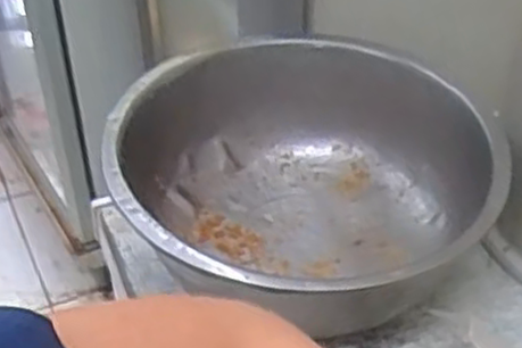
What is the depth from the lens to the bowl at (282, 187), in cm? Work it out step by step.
Edge pixels: (103, 177), (511, 177)
Actual size across the view ≈ 36.7 cm
Size in pixels = 511 − 103 = 408 px
Focal length ≈ 820 px
Distance = focal length × actual size / size in pixels = 820 × 36.7 / 408 = 73.8 cm
